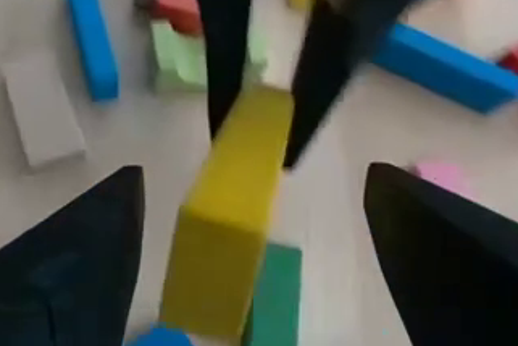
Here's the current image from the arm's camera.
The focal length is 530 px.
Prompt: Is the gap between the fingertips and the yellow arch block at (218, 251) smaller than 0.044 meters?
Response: Yes.

